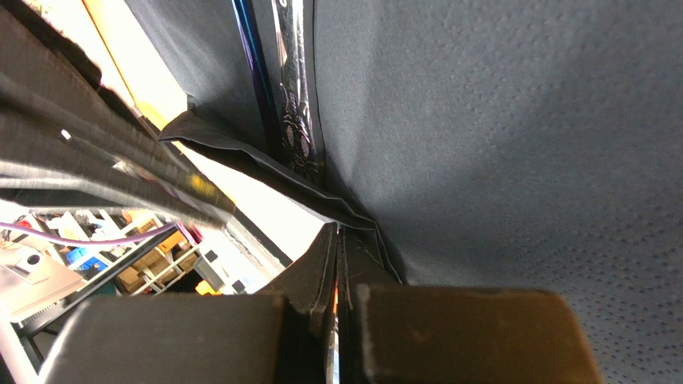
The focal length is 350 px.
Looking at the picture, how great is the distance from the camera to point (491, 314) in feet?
0.106

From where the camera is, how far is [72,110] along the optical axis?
0.280ft

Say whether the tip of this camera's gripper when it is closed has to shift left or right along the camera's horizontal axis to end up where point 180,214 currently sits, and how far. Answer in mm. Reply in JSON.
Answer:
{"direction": "left", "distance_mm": 46}

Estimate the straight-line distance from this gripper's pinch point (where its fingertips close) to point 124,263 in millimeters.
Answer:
4786

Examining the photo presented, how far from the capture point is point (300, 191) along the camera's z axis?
0.453 ft

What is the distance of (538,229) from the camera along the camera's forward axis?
73mm

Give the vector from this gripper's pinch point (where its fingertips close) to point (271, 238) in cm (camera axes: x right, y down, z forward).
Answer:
(-5.4, 2.2, 13.5)

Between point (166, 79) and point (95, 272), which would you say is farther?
point (95, 272)

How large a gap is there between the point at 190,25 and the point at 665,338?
169 millimetres

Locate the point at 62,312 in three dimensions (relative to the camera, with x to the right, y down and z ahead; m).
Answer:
(-3.300, 1.462, 4.094)

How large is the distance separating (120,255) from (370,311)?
4911 millimetres

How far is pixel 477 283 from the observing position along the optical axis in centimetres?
10.3

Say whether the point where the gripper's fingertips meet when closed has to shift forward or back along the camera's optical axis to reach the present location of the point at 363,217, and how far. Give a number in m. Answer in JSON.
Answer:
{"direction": "back", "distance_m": 0.023}

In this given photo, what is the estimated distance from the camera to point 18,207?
12.1 cm

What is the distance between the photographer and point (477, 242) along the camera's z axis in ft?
0.298

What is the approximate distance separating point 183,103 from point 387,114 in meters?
0.174

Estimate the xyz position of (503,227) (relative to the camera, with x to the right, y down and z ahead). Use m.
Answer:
(0.039, 0.009, 0.080)

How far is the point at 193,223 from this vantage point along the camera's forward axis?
0.105 metres

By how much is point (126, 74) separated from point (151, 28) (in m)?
0.153

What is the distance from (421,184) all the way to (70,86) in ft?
0.308

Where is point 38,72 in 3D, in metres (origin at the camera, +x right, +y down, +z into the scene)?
(-0.072, -0.029, 0.083)

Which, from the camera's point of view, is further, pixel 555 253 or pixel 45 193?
pixel 45 193

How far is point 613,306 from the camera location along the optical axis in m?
0.071

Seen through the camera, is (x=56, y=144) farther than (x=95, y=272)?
No

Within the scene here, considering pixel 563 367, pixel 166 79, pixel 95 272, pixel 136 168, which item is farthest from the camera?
pixel 95 272

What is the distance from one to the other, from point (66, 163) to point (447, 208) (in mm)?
98

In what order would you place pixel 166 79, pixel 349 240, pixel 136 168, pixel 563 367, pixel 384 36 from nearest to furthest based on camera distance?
pixel 563 367 → pixel 384 36 → pixel 136 168 → pixel 349 240 → pixel 166 79
